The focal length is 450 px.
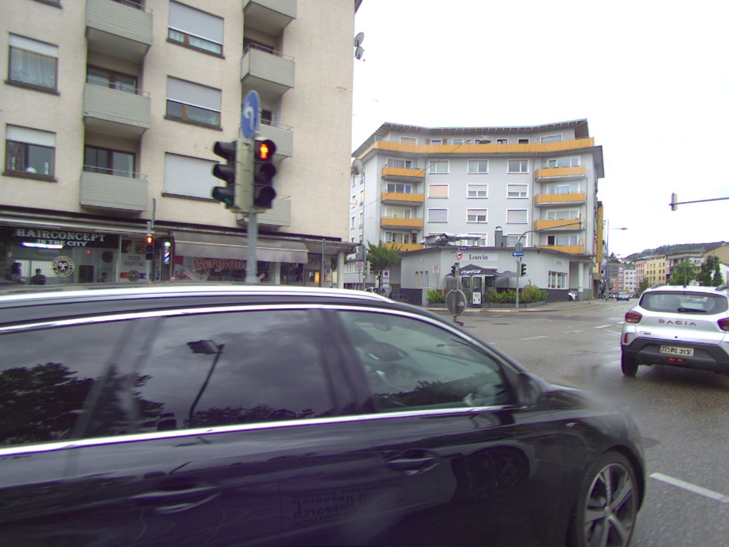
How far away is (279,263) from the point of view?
21298mm

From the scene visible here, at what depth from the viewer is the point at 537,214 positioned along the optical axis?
2047 inches

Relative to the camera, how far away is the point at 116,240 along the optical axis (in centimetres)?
1606

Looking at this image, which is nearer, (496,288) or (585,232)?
(496,288)

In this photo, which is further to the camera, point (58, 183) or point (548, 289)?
point (548, 289)

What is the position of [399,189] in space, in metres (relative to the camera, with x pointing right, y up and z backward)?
(3.99, 9.20, -51.89)

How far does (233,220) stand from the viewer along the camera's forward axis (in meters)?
18.5

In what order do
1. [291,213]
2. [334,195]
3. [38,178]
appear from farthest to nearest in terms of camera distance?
[334,195]
[291,213]
[38,178]

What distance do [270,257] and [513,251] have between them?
18927mm

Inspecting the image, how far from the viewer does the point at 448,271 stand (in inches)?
1471

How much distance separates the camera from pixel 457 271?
3754 cm

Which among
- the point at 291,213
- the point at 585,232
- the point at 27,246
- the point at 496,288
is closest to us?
the point at 291,213

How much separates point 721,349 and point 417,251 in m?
34.7

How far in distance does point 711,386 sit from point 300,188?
16844 millimetres

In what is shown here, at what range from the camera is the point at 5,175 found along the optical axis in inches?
548

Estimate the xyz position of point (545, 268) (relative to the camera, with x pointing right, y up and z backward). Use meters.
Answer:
(15.28, 0.38, -38.86)

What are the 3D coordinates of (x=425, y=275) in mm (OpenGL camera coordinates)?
(5297, -179, -39507)

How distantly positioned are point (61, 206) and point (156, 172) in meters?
3.40

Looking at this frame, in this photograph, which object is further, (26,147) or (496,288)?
(496,288)

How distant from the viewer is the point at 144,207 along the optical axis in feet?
54.0

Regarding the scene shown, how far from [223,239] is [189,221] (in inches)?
60.6

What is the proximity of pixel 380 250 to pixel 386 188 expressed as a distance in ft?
40.1

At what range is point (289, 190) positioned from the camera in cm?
2007
